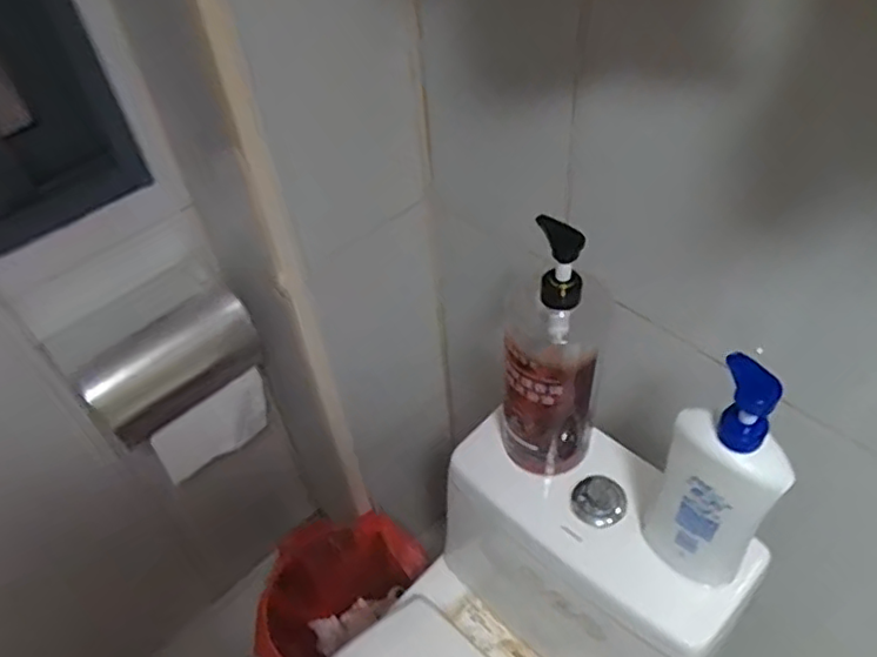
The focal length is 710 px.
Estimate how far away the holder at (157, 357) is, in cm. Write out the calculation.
Opposite edges: (94, 416), (249, 314)
Physical span ≈ 24.1 cm
Span in pixels = √((249 − 94)² + (416 − 314)²) = 186 px
Distance = focal length × physical span ÷ span in pixels = 710 × 24.1 ÷ 186 = 92.0 cm
